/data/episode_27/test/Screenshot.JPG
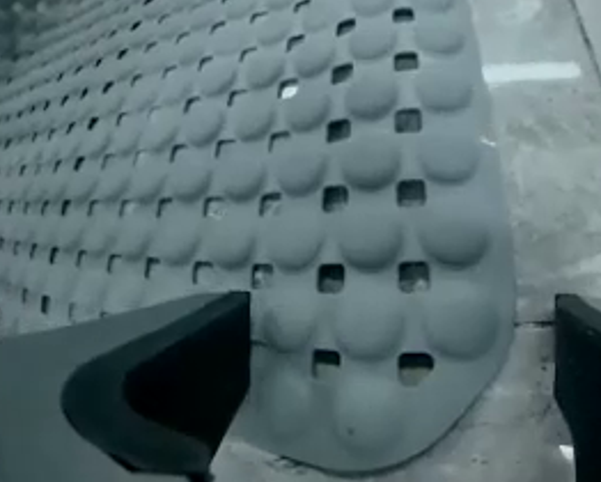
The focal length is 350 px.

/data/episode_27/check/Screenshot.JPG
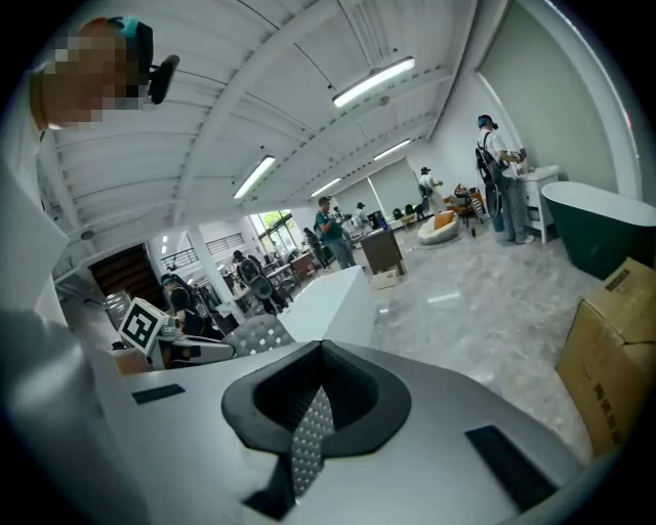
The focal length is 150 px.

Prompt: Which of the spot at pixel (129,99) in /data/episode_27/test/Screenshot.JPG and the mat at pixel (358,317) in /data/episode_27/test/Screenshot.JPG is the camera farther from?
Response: spot at pixel (129,99) in /data/episode_27/test/Screenshot.JPG

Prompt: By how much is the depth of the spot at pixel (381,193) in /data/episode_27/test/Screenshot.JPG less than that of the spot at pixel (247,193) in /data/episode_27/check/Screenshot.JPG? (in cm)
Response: 330.5

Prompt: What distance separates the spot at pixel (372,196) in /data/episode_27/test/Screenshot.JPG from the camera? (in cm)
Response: 11.9

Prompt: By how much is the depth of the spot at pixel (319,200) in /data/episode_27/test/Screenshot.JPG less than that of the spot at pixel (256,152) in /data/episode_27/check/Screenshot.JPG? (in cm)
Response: 204.7

